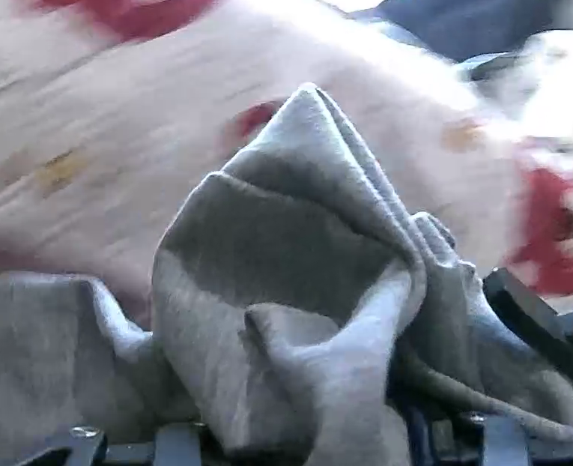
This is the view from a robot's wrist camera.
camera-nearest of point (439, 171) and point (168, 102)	point (168, 102)
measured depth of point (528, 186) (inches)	28
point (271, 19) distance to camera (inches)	24
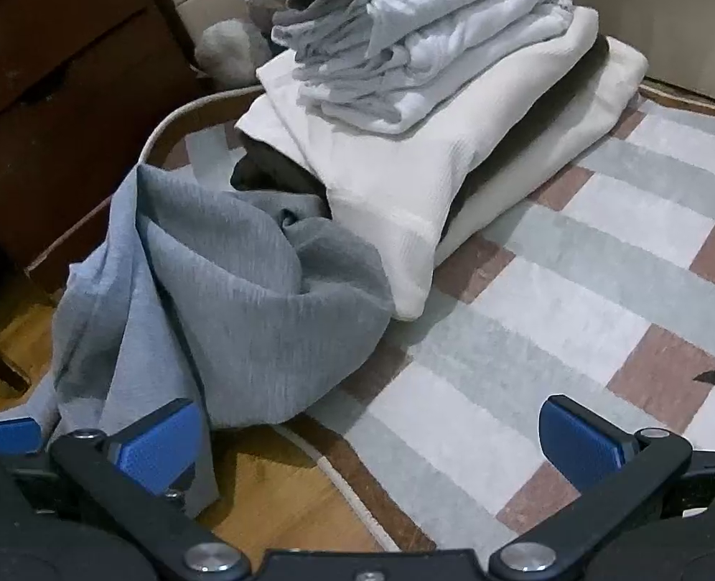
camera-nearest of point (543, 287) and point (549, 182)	point (543, 287)
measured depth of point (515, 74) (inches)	15
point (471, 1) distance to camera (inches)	14
